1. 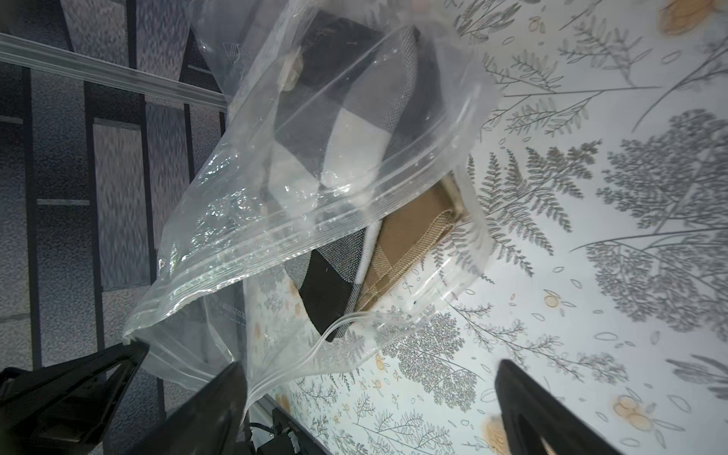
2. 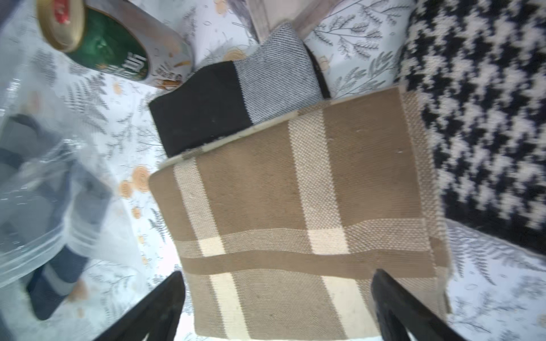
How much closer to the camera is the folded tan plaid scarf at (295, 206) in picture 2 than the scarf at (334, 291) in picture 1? 120 millimetres
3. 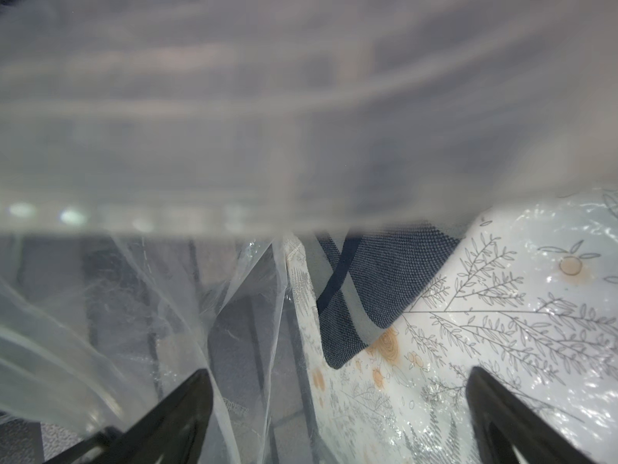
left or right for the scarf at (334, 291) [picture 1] left
